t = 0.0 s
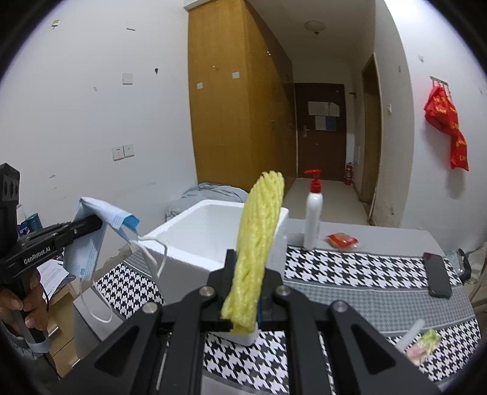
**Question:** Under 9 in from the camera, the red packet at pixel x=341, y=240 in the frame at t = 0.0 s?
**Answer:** no

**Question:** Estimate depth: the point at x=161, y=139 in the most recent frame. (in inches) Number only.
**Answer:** 51.1

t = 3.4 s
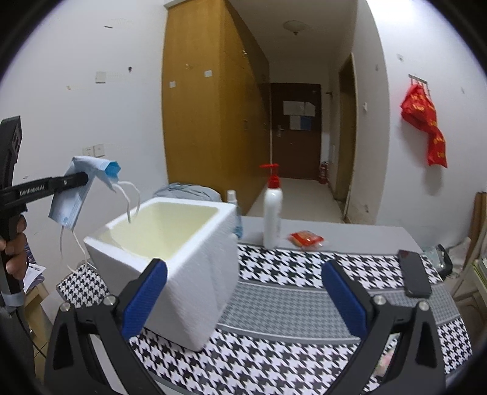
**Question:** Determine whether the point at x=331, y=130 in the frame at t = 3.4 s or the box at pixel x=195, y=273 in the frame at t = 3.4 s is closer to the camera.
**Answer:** box at pixel x=195, y=273 in the frame at t = 3.4 s

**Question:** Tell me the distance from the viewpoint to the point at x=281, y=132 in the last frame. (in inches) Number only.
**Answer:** 140.1

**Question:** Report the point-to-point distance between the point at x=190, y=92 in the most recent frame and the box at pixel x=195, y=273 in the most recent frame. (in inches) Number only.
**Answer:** 61.9

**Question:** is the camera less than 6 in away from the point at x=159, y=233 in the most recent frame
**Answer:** no

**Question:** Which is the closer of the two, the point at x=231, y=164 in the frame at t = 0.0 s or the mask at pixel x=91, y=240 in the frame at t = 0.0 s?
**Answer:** mask at pixel x=91, y=240 in the frame at t = 0.0 s

